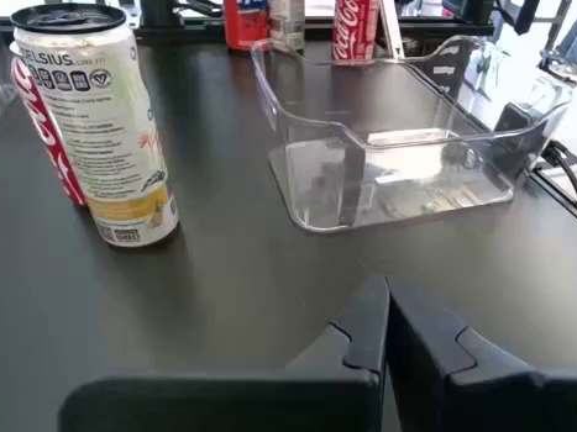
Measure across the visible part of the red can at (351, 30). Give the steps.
Actual size ≈ 6.1 cm
Endpoints: (334, 30), (374, 30)
Size in the image = 374 − 334 = 40 px
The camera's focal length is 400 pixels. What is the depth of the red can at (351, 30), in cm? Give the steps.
Distance = focal length × actual size / size in the image = 400 × 6.1 / 40 = 61.0 cm
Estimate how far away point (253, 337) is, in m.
0.258
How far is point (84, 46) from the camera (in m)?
0.206
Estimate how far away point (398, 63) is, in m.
0.639
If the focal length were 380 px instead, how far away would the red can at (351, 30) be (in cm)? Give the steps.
Distance = focal length × actual size / size in the image = 380 × 6.1 / 40 = 58.0 cm
